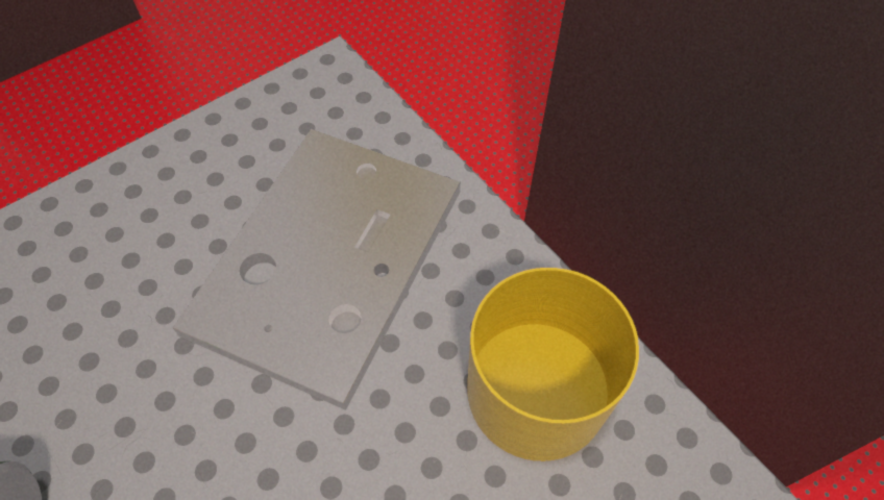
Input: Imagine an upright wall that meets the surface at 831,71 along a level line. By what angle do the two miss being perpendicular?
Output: around 90°
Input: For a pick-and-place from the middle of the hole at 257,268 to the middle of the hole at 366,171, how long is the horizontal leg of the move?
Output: around 128 millimetres
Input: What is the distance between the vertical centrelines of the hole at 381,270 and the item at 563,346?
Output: around 154 millimetres
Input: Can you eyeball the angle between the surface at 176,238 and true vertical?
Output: around 90°
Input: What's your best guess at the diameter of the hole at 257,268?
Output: around 29 millimetres
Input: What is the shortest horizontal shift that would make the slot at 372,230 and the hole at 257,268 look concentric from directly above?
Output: around 98 millimetres
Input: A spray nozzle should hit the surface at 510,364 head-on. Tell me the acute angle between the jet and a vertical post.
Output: around 0°
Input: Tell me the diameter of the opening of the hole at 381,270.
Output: around 12 millimetres
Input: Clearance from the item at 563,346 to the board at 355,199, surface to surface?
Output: around 72 millimetres
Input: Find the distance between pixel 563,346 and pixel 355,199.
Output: around 213 millimetres
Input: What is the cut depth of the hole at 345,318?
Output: around 14 millimetres
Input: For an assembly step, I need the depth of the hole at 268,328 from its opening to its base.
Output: around 9 millimetres
